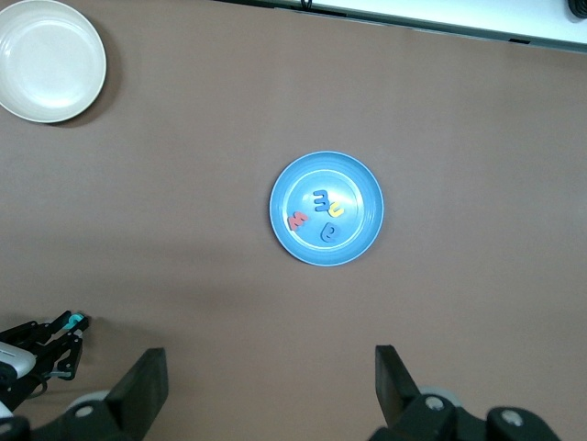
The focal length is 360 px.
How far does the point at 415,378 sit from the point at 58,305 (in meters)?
0.654

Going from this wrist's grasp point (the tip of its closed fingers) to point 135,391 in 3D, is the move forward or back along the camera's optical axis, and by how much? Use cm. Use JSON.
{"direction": "back", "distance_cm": 4.4}

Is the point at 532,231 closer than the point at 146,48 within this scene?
No

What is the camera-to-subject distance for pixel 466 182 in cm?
64.4

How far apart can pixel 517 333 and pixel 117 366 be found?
73.3 cm

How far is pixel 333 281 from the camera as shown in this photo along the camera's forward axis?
2.093ft

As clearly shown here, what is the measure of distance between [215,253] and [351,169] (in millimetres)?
281

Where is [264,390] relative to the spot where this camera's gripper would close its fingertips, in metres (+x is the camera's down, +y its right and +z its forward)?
(0.243, -0.045, 0.473)

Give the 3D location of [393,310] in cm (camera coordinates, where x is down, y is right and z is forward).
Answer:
(16.2, 17.9, 64.4)

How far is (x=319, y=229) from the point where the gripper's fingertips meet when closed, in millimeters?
471

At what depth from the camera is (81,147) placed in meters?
0.609

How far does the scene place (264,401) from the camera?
2.090ft

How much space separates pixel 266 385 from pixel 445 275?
0.381 m

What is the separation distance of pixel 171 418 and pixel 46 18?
0.723 metres

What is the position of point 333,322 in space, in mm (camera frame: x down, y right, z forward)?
(180, 68, 640)

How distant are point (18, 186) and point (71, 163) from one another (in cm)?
9.7

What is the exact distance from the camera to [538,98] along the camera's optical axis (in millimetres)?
645

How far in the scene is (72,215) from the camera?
2.007ft

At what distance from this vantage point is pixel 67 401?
62.0 cm

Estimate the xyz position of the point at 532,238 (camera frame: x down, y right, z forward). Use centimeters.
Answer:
(3.0, 44.0, 65.3)

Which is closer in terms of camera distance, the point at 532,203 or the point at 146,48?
the point at 146,48

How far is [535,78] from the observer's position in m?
0.644

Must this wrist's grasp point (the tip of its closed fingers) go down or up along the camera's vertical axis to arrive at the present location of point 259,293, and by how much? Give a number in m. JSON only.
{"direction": "down", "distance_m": 0.067}

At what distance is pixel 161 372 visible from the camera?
145 millimetres
